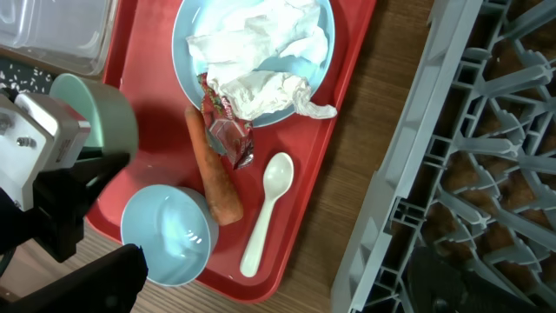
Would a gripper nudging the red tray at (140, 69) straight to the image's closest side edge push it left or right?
left
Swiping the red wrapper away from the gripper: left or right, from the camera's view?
left
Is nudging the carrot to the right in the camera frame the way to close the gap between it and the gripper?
yes
